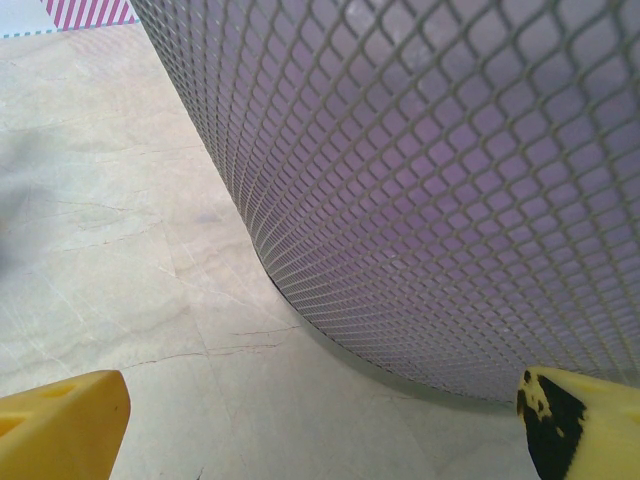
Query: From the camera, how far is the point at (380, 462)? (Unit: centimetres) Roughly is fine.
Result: 13cm
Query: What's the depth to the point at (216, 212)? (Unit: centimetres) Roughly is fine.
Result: 21cm
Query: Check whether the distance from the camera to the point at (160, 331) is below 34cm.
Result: yes
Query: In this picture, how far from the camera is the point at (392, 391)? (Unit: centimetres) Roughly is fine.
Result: 15cm
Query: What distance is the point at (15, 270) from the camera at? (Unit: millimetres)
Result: 203mm
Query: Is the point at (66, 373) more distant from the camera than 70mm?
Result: yes
